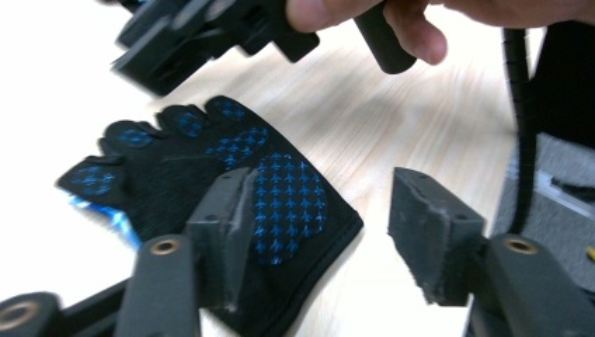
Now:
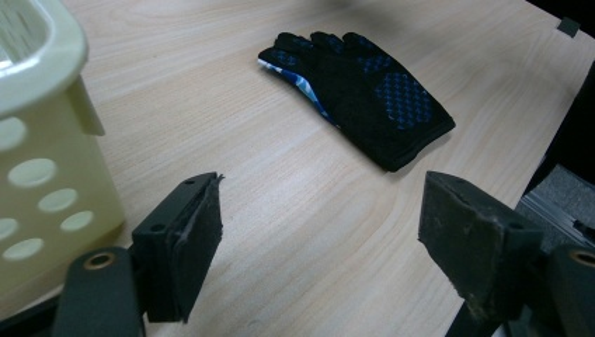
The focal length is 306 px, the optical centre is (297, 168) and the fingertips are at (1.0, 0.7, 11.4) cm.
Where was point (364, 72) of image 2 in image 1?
[226, 166]
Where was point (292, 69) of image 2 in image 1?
[104, 200]
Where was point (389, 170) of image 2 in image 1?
out of view
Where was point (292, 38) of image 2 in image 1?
[124, 131]
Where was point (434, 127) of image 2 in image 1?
[330, 240]
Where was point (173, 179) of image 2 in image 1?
out of view
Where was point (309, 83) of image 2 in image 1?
[128, 221]
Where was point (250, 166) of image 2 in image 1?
out of view
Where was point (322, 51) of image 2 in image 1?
[165, 144]
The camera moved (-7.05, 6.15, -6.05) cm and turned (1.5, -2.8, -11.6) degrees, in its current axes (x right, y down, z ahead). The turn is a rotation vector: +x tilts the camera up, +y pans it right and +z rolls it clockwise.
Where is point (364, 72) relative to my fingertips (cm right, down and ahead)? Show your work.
Same point in image 1: (226, 166)
Lens distortion: small
Corrected for the turn = (226, 166) rotated by (-1.5, 2.8, 11.6) degrees = (243, 161)
Shift in x = 243 - 364 = -121 px
Pixels from centre = 243 - 297 = -54 px
Depth = (focal length * move right - pixels from centre * move ahead) / shift = (306 * (-7.05) - (-54) * (-6.05)) / (-121) = (-2157.3 - 326.7) / (-121) = -2484 / (-121) = 20.5 cm
Right of the camera = (x - centre x) * depth / focal length = (364 - 297) * 20.5 / 306 = 4.5 cm
Down from the camera = (y - centre y) * depth / focal length = (72 - 168) * 20.5 / 306 = -6.4 cm
From the fingertips = (right, down, depth) - fingertips = (4.5, -6.4, 20.5) - (1.0, 0.7, 11.4) = (3.5, -7.1, 9.1) cm
Is that point where the fingertips would close? no
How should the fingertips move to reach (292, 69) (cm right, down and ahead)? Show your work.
Same point in image 1: (104, 200)
Lens distortion: small
Corrected for the turn = (104, 200) rotated by (-1.5, 2.8, 11.6) degrees = (121, 170)
Shift in x = 121 - 292 = -171 px
Pixels from centre = 121 - 297 = -176 px
Depth = (focal length * move right - pixels from centre * move ahead) / shift = (306 * (-7.05) - (-176) * (-6.05)) / (-171) = (-2157.3 - 1064.8) / (-171) = -3222.1 / (-171) = 18.8 cm
Right of the camera = (x - centre x) * depth / focal length = (292 - 297) * 18.8 / 306 = -0.3 cm
Down from the camera = (y - centre y) * depth / focal length = (69 - 168) * 18.8 / 306 = -6.1 cm
From the fingertips = (right, down, depth) - fingertips = (-0.3, -6.1, 18.8) - (1.0, 0.7, 11.4) = (-1.3, -6.8, 7.4) cm
Is that point where the fingertips would close? no
